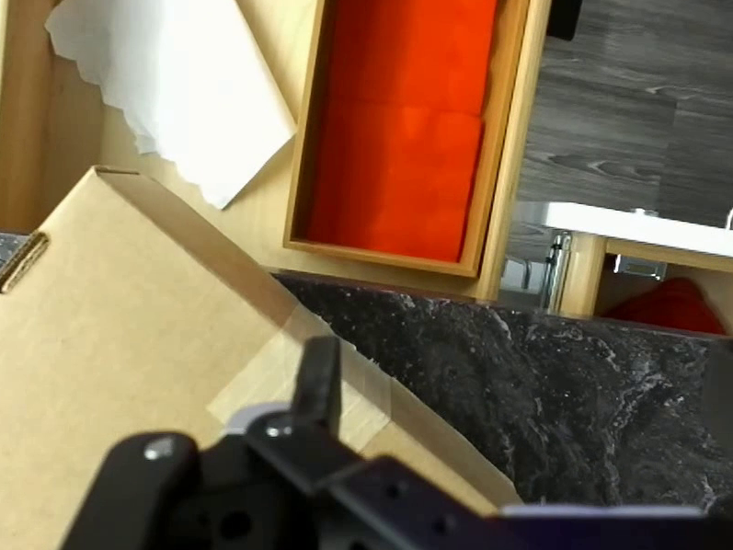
1. Now determine: the surface at (689, 218) or the surface at (260, 195), which is farther from the camera?
The surface at (689, 218)
2. Now determine: the surface at (13, 127) or the surface at (691, 70), which is farther from the camera?
The surface at (691, 70)
3. Now determine: the surface at (387, 364) or the surface at (463, 162), which is farther from the camera?
The surface at (463, 162)
4. Report the point-to-point distance between the surface at (463, 162) and the surface at (260, 195). Answer in inches.
6.8 inches
5. What distance is the surface at (276, 499) from the camera at in inches?
4.4 inches
